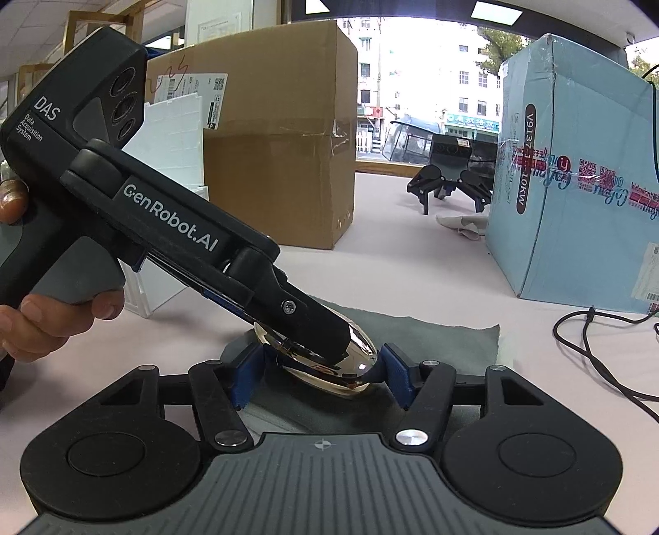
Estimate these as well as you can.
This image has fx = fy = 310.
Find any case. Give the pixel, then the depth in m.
(358, 366), 0.12m
